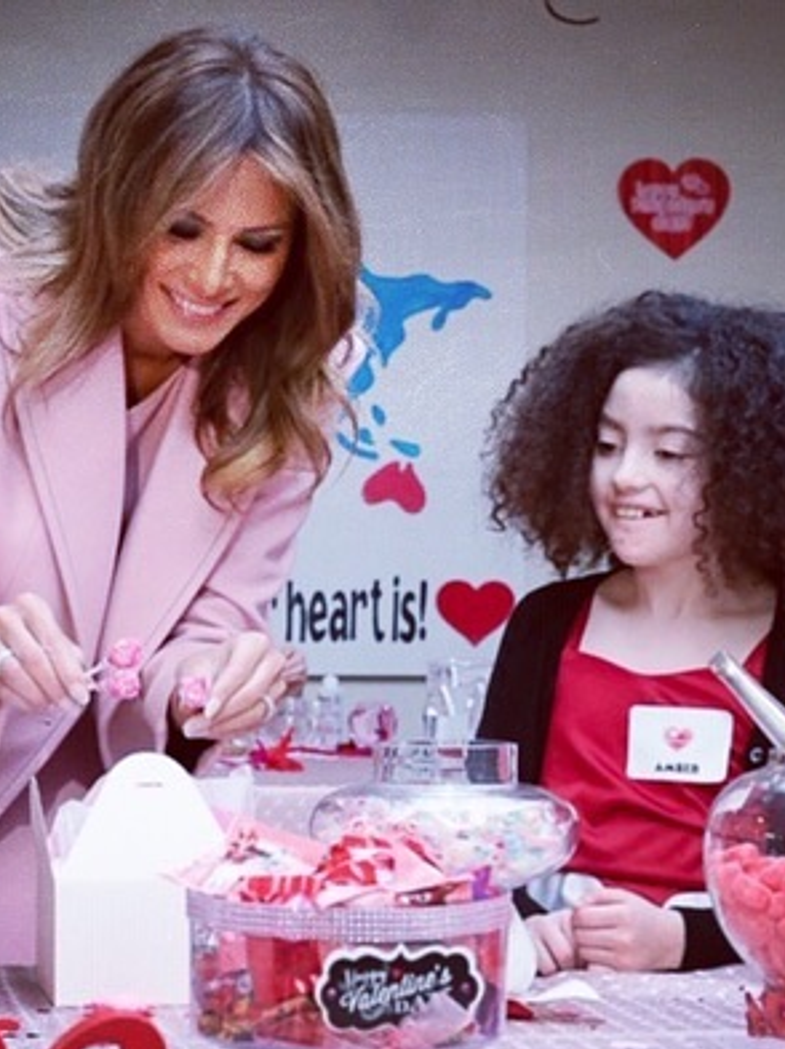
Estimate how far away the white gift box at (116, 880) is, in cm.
151.4
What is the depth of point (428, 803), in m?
1.52
